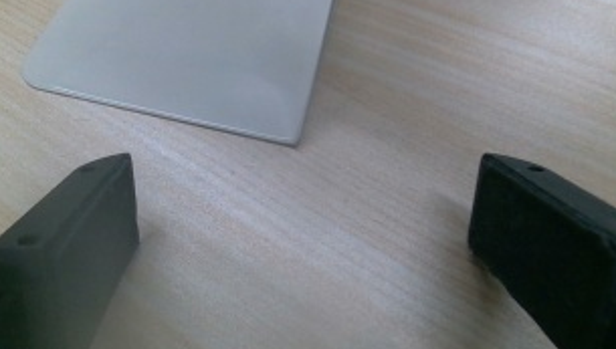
In this image, the depth of the spot at x=398, y=337 is roughly 9.8 cm.
In this image, the depth of the spot at x=449, y=275 is roughly 10.5 cm.
In this image, the depth of the spot at x=301, y=327 is roughly 9.7 cm.
In this image, the depth of the spot at x=437, y=293 is roughly 10.3 cm.
In this image, the depth of the spot at x=576, y=287 is roughly 7.0 cm.
In this image, the depth of the spot at x=404, y=241 is roughly 10.8 cm.
The z-distance from the camera to the spot at x=582, y=289 is 6.9 cm.
